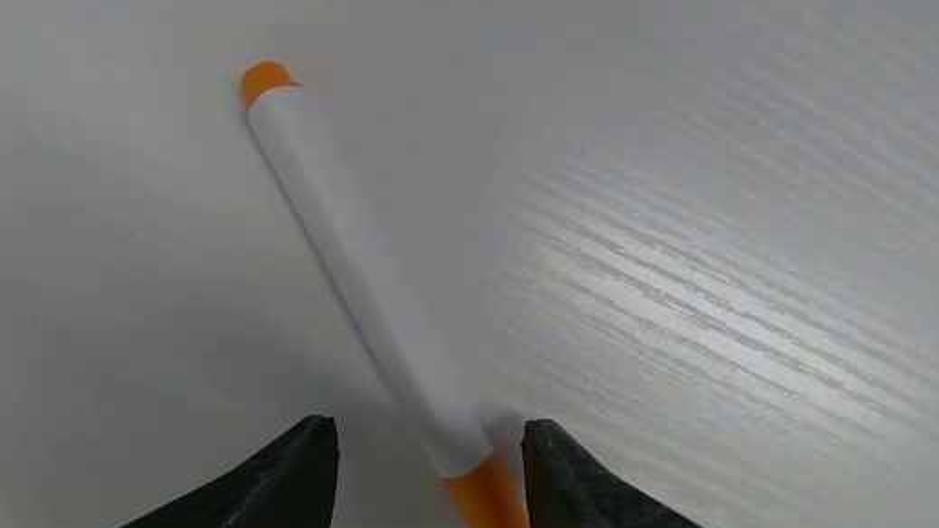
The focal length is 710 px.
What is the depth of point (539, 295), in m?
0.152
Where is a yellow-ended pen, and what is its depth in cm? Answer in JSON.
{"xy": [432, 394], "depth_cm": 14.9}
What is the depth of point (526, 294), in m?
0.151
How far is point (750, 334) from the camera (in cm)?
15.4
